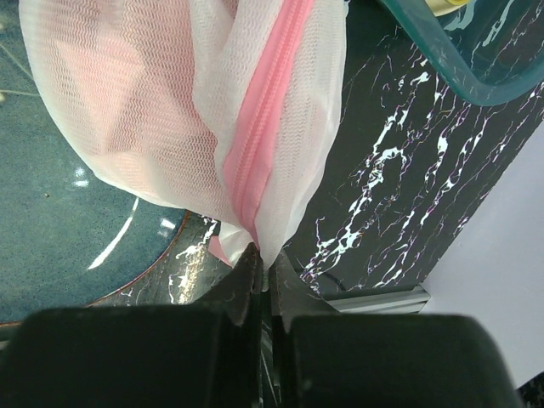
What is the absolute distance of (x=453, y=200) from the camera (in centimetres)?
46.4

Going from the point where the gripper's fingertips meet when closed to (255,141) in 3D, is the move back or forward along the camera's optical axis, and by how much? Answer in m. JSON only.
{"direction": "back", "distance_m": 0.030}

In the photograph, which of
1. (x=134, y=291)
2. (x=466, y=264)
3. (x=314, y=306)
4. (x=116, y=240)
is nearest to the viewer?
(x=314, y=306)

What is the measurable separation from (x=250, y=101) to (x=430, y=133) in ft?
1.004

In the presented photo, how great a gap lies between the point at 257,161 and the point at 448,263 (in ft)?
1.862

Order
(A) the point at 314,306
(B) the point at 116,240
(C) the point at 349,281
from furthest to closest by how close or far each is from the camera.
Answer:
(C) the point at 349,281
(B) the point at 116,240
(A) the point at 314,306

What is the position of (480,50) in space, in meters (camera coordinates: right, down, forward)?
(0.203, -0.154, 0.321)

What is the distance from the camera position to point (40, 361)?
0.031m

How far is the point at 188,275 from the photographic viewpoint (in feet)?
1.052

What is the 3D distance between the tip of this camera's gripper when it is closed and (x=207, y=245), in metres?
0.172

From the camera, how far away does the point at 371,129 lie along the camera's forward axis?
318mm

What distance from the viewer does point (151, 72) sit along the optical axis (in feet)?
0.475

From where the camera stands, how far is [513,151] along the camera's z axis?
46.3 cm

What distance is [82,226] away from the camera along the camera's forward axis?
233 millimetres

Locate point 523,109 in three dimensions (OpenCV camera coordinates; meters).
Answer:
(0.315, -0.123, 0.412)

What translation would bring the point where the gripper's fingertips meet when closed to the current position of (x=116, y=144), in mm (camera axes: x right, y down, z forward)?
(-72, -49, 6)

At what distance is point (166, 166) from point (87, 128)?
39mm

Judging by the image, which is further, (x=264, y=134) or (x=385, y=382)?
(x=264, y=134)

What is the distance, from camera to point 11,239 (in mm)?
217

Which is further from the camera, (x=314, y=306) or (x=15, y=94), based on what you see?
(x=15, y=94)

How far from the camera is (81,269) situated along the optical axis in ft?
0.807

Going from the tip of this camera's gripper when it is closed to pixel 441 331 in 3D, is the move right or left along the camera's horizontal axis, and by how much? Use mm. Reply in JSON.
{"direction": "right", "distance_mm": 19}

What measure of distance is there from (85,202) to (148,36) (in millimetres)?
134

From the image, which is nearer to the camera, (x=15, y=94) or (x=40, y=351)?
(x=40, y=351)

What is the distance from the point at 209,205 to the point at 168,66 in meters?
0.064

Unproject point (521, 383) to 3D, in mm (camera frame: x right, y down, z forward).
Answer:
(379, 270, 501)

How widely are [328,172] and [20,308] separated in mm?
272
